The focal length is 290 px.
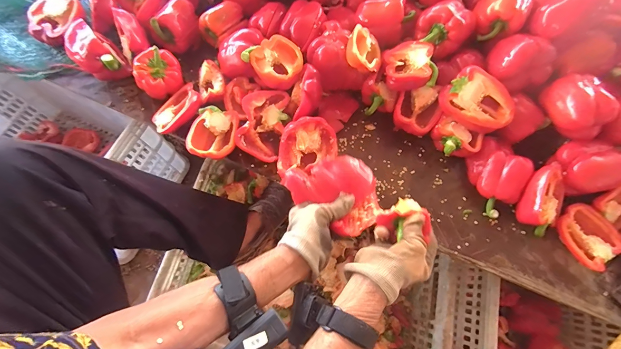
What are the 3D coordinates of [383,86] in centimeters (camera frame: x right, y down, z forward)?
(13.2, -15.9, 53.2)

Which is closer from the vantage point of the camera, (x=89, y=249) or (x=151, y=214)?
(x=89, y=249)

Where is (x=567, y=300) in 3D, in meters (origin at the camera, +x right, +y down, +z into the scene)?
(0.398, 0.195, 0.457)

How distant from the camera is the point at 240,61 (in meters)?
0.53

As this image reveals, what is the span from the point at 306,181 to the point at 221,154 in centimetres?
16.4

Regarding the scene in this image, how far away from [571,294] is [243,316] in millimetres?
500

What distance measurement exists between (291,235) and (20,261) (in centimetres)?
29.9

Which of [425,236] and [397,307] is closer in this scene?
[425,236]

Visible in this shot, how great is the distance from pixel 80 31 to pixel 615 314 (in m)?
0.97

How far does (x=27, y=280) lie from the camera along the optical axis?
33.1cm

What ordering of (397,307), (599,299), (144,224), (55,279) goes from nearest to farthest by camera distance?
(55,279) < (144,224) < (599,299) < (397,307)

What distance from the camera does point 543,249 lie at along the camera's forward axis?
0.48 metres

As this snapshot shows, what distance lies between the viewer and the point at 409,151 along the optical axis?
0.55m

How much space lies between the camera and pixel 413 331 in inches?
24.77

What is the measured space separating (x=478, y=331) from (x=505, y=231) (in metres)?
0.20

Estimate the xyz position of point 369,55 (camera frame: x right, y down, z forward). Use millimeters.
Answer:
(104, -209, 519)

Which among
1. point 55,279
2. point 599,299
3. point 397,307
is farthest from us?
point 397,307

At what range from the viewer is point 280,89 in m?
0.52

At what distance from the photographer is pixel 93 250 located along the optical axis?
0.36m

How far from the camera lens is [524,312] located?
0.69m

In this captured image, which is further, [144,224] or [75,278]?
[144,224]

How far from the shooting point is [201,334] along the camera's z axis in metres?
0.30

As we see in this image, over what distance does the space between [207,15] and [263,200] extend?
377mm
